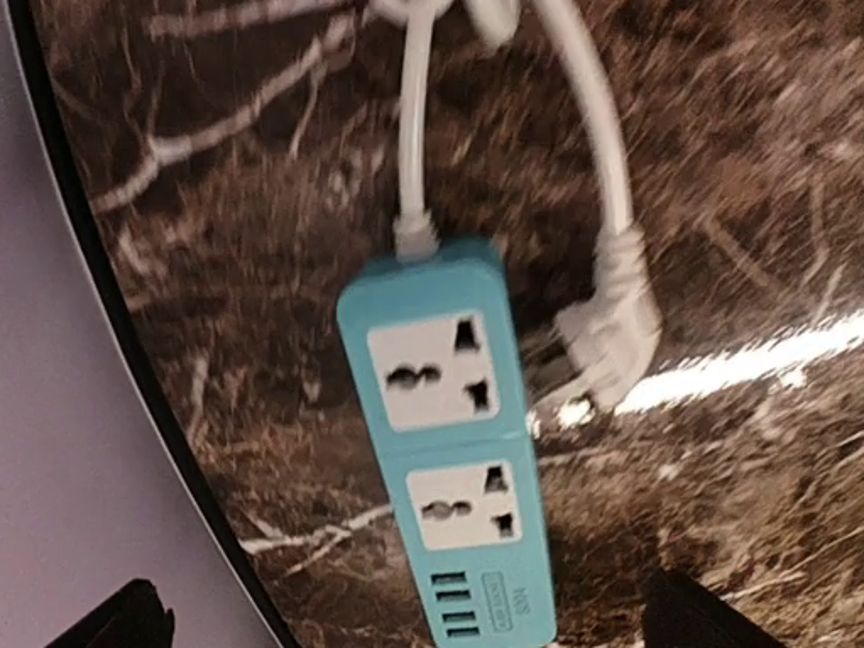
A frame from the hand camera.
Which way would a fan aimed from the white plug at (x=606, y=344) at the teal power strip at (x=447, y=442) push the air, right or left as seen by the camera?
a) right
b) left
b) left
Working up from the photo's lower edge, would the teal power strip at (x=447, y=442) be met later than the white plug at (x=606, y=344)?
a) no
b) yes
a) no
Moving sideways, through which edge could the white plug at (x=606, y=344) leave the frame after the shorter trip: right or left?
a) right
b) left
a) right
